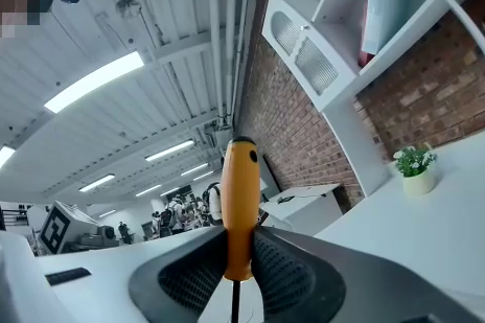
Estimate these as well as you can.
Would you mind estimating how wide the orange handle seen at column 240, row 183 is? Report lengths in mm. Approx. 24 mm.
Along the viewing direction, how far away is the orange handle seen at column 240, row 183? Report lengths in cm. Approx. 10 cm.
